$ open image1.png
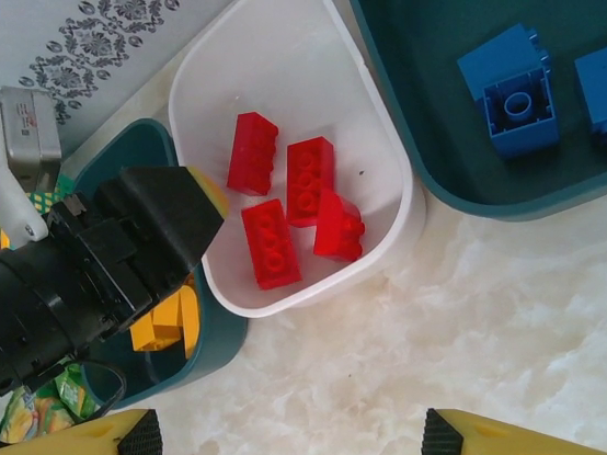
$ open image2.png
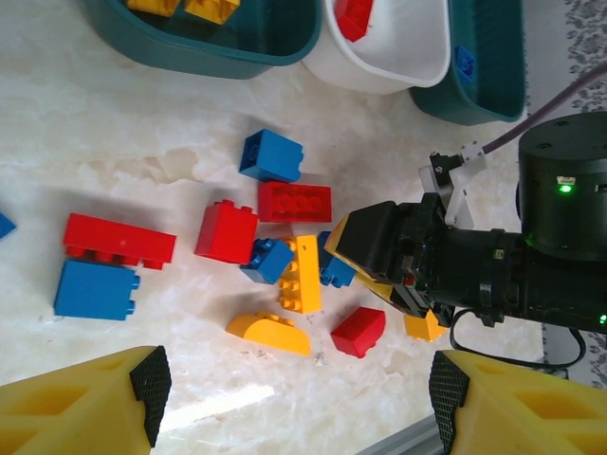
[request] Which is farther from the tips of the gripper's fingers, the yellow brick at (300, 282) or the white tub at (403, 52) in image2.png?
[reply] white tub
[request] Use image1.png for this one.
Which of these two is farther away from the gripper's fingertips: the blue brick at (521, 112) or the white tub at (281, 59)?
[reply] white tub
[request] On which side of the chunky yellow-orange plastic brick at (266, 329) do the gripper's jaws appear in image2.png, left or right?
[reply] right
